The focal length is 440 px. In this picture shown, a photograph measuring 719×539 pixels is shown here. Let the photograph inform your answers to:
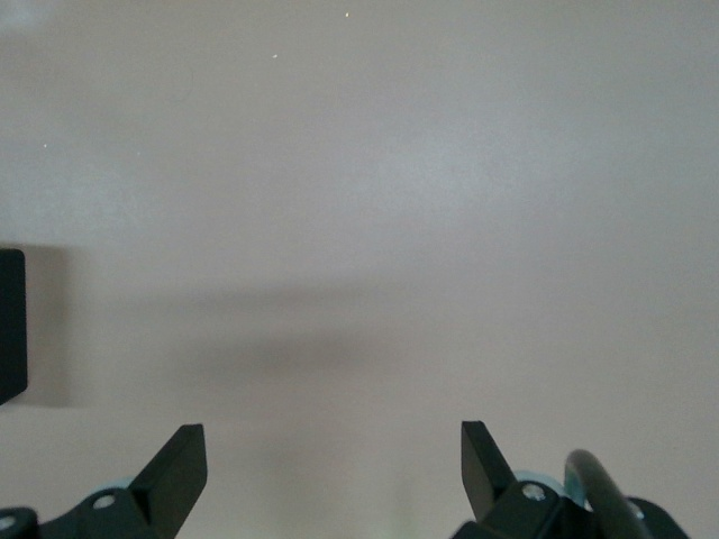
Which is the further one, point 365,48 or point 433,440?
point 433,440

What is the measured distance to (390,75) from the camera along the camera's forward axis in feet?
1.967

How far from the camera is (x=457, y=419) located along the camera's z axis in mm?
651

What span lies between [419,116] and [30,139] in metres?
0.568

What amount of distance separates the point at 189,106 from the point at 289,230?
22.7 cm

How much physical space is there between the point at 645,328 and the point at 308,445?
1.730 feet

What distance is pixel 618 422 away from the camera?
0.641m

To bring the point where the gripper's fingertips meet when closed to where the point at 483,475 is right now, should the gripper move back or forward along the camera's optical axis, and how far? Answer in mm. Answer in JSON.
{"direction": "back", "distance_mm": 44}

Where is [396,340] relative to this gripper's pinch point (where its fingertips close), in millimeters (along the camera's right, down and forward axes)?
(60, 43, 478)

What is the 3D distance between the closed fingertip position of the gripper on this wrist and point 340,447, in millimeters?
543

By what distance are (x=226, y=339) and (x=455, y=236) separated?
0.372 m

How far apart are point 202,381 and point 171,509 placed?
0.580 meters

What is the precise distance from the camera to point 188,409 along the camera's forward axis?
669mm

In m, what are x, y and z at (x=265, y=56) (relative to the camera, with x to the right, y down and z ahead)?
(-0.135, -0.300, 0.604)

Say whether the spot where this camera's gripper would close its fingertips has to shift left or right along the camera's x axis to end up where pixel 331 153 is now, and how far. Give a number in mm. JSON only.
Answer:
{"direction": "left", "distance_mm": 32}

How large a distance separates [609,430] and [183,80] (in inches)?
31.70

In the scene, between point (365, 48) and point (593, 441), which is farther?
point (593, 441)

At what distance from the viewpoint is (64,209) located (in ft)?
2.109

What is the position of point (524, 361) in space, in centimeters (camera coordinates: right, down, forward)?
(23.8, 13.2, 63.7)

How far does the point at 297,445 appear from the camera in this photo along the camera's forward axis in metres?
0.666

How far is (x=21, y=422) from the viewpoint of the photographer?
0.684 metres

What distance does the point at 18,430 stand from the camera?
2.250 feet

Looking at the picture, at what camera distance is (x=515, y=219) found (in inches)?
24.19

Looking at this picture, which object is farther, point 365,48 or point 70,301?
point 70,301

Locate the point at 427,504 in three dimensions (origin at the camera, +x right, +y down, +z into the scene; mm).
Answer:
(101, 362, 669)
